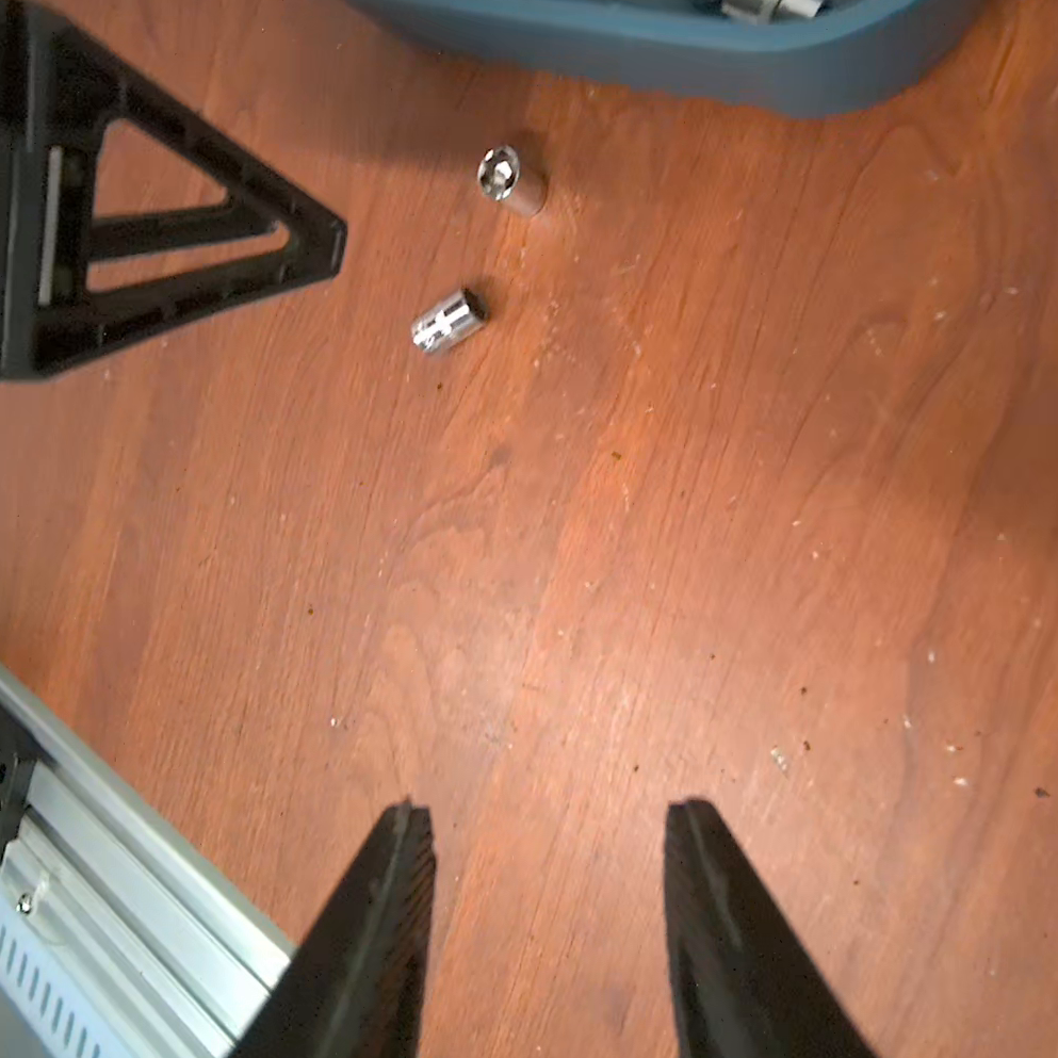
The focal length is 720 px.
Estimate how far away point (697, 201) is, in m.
0.229
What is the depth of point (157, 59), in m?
0.361
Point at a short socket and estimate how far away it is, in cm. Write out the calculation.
Position in the image: (511, 186)
Edge pixels: (485, 156), (540, 211)
Apparent span = sqrt((540 - 485)^2 + (211 - 156)^2) = 78 px
Actual span ≈ 2.5 cm
Distance from the camera = focal length * actual span / apparent span = 720 * 2.5 / 78 = 23.1 cm
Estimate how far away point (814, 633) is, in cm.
20.7
